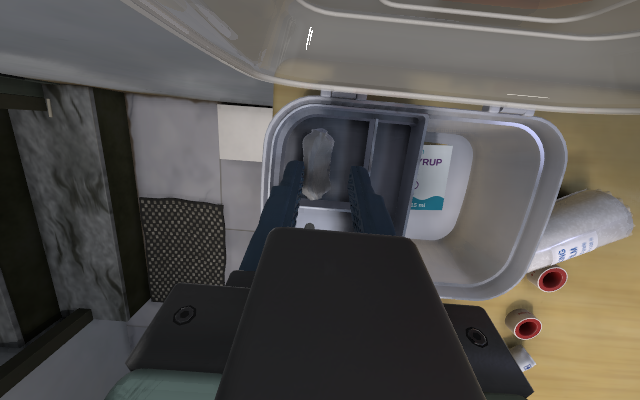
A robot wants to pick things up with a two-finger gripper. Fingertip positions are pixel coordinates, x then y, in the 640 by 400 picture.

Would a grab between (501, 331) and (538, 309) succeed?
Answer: Yes

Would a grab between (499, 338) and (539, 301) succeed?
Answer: Yes

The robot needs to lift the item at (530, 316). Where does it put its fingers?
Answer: [[501, 333], [538, 307]]

